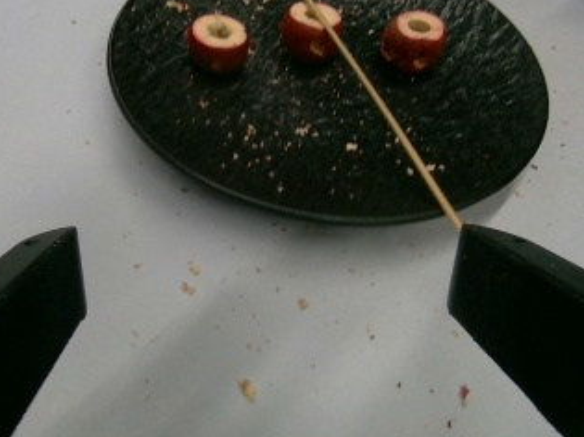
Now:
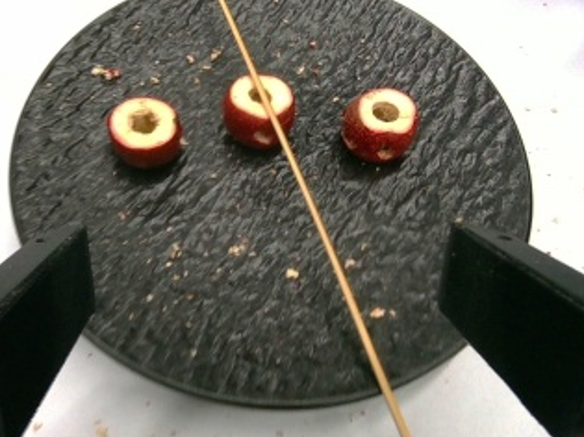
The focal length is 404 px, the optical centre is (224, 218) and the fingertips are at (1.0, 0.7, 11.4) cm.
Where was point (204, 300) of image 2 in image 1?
[281, 161]
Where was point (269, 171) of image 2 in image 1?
[321, 80]
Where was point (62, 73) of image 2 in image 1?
[143, 0]
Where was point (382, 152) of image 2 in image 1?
[417, 61]
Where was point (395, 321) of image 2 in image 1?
[446, 171]
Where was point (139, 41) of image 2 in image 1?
out of view
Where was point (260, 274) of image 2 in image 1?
[324, 147]
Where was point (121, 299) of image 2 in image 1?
[211, 156]
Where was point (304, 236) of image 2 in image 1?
[357, 124]
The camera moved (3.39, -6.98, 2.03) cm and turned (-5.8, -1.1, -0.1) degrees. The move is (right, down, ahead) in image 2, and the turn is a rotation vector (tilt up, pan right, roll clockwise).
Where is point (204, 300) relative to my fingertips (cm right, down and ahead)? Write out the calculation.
In image 1: (281, 161)
Lens distortion: small
With the camera's turn undone = (281, 161) rotated by (5.8, 1.1, 0.1) degrees = (290, 118)
Shift in y = 118 − 300 = -182 px
Pixels from centre = 118 − 218 = -100 px
Depth = (focal length × move down − pixels from centre × move ahead) / shift = (404 × (-6.98) − (-100) × 2.03) / (-182) = (-2819.92 − (-203)) / (-182) = -2616.92 / (-182) = 14.4 cm
Right of the camera = (x − centre x) × depth / focal length = (204 − 224) × 14.4 / 404 = -0.7 cm
Down from the camera = (y − centre y) × depth / focal length = (300 − 218) × 14.4 / 404 = 2.9 cm
From the fingertips = (right, down, depth) − fingertips = (-0.7, 2.9, 14.4) − (1.0, 0.7, 11.4) = (-1.7, 2.2, 3.0) cm
Between the fingers? no
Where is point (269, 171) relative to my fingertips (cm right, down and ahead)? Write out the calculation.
In image 1: (321, 80)
Lens distortion: small
With the camera's turn undone = (321, 80) rotated by (5.8, 1.1, 0.1) degrees = (334, 32)
Shift in y = 32 − 171 = -139 px
Pixels from centre = 32 − 218 = -186 px
Depth = (focal length × move down − pixels from centre × move ahead) / shift = (404 × (-6.98) − (-186) × 2.03) / (-139) = (-2819.92 − (-377.58)) / (-139) = -2442.34 / (-139) = 17.6 cm
Right of the camera = (x − centre x) × depth / focal length = (269 − 224) × 17.6 / 404 = 2.0 cm
Down from the camera = (y − centre y) × depth / focal length = (171 − 218) × 17.6 / 404 = -2.0 cm
From the fingertips = (right, down, depth) − fingertips = (2.0, -2.0, 17.6) − (1.0, 0.7, 11.4) = (1.0, -2.7, 6.2) cm
Between the fingers? no
